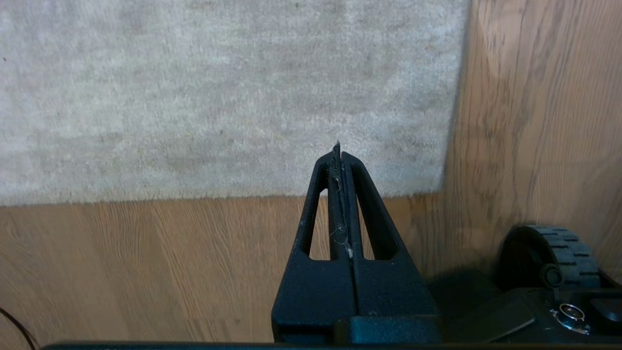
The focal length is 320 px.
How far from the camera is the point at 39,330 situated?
0.670 m

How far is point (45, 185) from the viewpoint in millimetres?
528

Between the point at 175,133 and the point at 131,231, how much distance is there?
0.682 ft

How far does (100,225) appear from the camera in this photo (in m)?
0.556

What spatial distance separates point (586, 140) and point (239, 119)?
1.702 feet

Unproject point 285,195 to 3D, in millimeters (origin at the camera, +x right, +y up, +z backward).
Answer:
(-43, -27, -523)

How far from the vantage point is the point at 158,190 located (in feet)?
1.714

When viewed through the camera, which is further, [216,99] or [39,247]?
[39,247]

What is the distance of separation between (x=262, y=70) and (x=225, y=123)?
97mm

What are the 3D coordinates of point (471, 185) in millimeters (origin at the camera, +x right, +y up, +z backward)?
(258, -11, -518)

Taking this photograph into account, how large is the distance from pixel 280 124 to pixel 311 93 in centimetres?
6.6

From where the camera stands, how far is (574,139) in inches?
18.78

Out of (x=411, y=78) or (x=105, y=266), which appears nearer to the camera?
(x=411, y=78)

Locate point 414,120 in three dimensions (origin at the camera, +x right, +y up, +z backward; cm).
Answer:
(15.0, 8.6, -47.1)

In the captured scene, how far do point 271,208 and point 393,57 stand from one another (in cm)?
29.7

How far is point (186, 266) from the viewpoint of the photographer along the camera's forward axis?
0.586 m

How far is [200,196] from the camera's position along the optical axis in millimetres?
525

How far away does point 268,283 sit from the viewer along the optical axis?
60.2 cm

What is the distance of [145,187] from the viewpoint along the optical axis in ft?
1.709

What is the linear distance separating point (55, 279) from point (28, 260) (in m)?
0.056
